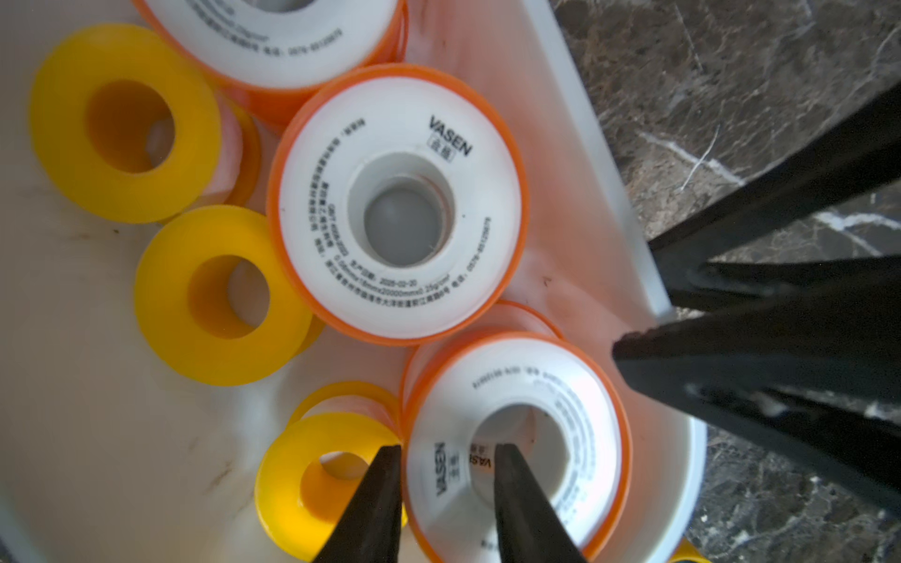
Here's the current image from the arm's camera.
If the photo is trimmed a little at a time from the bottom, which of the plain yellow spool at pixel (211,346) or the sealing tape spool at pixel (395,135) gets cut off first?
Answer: the plain yellow spool
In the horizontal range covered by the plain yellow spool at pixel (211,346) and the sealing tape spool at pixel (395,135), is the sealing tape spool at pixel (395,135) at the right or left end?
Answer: right
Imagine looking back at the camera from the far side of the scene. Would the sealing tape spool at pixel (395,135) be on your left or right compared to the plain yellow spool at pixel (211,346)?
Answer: left
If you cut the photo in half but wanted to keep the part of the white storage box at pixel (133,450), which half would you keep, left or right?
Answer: left
